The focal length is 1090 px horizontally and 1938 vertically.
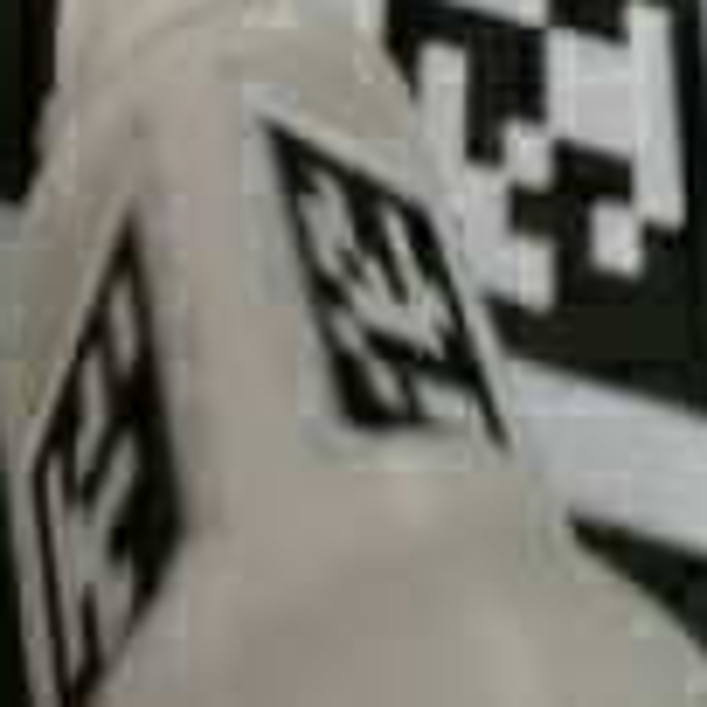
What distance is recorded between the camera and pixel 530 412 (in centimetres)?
13.8

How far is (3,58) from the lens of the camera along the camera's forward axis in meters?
0.14

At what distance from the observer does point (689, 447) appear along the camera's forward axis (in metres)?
0.14

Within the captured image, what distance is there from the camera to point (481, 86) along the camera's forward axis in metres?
0.15

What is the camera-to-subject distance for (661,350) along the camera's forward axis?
0.475ft

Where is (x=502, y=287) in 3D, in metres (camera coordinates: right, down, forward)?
(0.020, -0.005, 0.144)

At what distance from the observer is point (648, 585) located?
0.13m

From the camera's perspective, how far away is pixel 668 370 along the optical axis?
144 millimetres

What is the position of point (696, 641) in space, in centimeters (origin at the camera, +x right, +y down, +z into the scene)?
(4.0, 1.9, 13.1)

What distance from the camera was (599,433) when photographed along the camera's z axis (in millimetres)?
139

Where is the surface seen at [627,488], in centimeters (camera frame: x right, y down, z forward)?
(3.4, 0.9, 13.7)

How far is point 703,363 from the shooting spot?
14.5 centimetres
